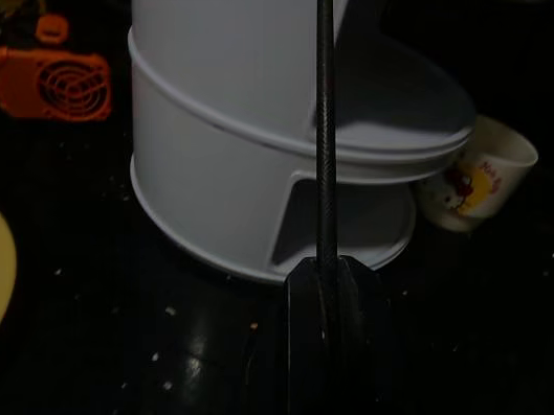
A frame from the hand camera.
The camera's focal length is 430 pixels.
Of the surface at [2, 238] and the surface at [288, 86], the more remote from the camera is the surface at [2, 238].
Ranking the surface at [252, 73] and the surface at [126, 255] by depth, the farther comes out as the surface at [126, 255].
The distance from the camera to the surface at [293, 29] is 0.181 meters.
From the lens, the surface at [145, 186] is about 0.295 meters away.
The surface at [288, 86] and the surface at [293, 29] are 0.025 meters apart.
